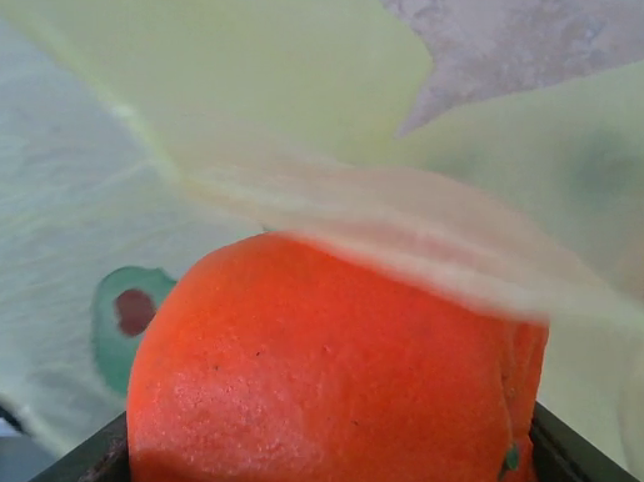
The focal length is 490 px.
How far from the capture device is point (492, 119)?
344 mm

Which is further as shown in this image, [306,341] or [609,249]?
[609,249]

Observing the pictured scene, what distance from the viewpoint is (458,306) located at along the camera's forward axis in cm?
8.4

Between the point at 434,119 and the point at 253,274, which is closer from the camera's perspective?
the point at 253,274

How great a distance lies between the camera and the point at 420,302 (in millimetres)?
82

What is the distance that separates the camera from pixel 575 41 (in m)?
0.33

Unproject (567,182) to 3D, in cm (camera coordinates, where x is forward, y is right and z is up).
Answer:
(29.2, 14.7, 3.5)

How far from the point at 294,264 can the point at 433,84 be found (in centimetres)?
34.6

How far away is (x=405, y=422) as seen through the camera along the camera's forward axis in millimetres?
73

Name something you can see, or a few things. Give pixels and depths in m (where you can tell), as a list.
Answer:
- blurred plastic bag [248,76]
- orange fruit [337,426]: 0.072 m

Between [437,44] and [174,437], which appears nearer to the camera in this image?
[174,437]

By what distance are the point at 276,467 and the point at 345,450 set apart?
11mm

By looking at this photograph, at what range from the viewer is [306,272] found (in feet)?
0.28

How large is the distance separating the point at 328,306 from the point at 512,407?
3.4 centimetres

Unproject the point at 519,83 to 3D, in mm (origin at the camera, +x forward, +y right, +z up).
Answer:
(343, 139, 111)

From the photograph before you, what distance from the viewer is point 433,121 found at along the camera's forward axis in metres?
0.38

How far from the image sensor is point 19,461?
1.818ft
